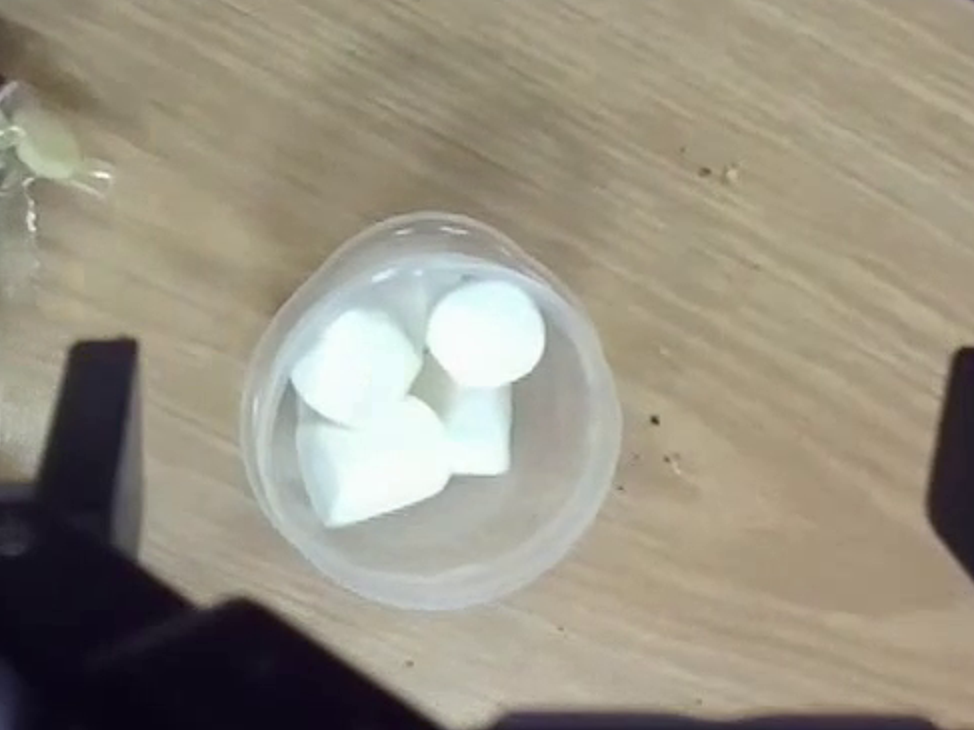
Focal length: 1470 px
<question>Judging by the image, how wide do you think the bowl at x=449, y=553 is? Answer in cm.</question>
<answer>9.4</answer>
